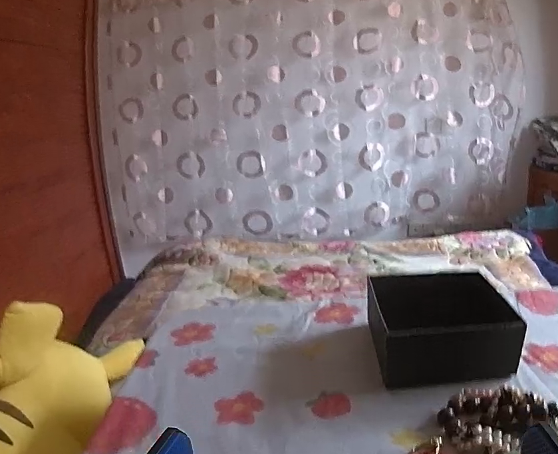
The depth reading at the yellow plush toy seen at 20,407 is 0.48 m.
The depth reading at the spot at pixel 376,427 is 0.28 m.
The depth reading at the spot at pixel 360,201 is 2.22 m.
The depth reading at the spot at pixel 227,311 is 0.51 m.
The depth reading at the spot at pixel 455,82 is 2.00 m.
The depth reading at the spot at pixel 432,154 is 2.12 m.
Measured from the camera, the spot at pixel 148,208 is 2.26 m away.
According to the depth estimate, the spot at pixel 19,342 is 0.52 m from the camera.
